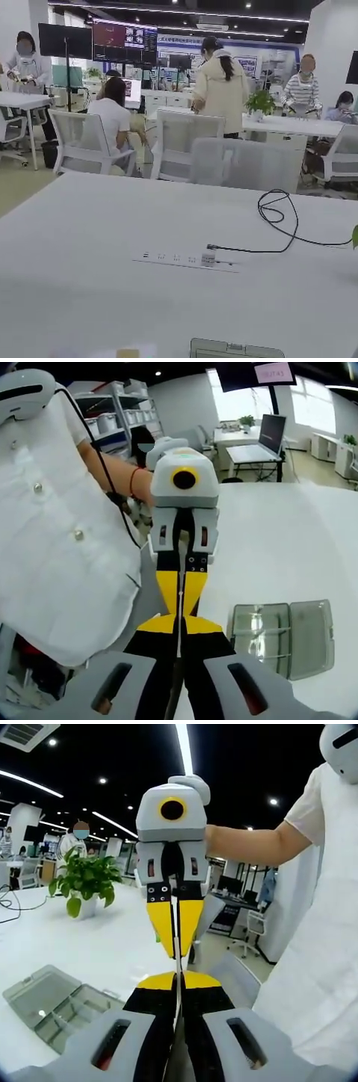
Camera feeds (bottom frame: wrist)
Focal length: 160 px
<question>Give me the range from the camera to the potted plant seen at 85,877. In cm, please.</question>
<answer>56.8cm</answer>
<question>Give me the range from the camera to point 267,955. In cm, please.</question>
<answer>218.2cm</answer>
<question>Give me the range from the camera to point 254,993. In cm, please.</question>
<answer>19.7cm</answer>
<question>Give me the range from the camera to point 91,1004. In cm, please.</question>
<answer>23.7cm</answer>
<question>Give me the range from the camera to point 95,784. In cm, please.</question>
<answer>269.1cm</answer>
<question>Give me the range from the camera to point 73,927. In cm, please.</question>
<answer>52.3cm</answer>
